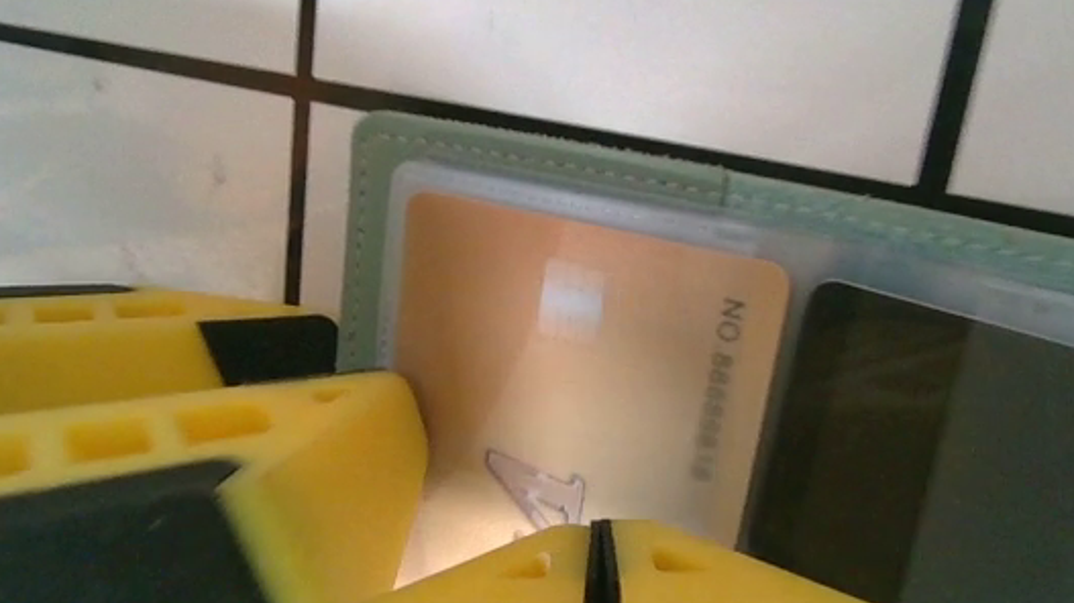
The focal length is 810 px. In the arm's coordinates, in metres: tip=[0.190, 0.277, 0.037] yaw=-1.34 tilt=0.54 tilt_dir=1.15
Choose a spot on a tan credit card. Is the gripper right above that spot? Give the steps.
Tan credit card: at (587, 365)
Going straight down, the gripper lands at: (662, 497)
Error right in the image ~ -0.010 m
Error up in the image ~ 0.018 m
Image right, in the arm's axes = (cos(yaw), sin(yaw)) = (cos(-1.34), sin(-1.34)) = (0.229, -0.973)
Image up, in the arm's axes = (-sin(yaw), cos(yaw)) = (0.973, 0.229)
Move = error right * image right + error up * image up = -0.010 * (0.229, -0.973) + 0.018 * (0.973, 0.229) = (0.015, 0.014) m
New position = tip + move = (0.190, 0.277) + (0.015, 0.014) = (0.205, 0.291) m
Distance to move = sqrt(0.015**2 + 0.014**2) = 0.021 m
Lined up (within 0.02 m)? 0.021 >= 0.02, so no
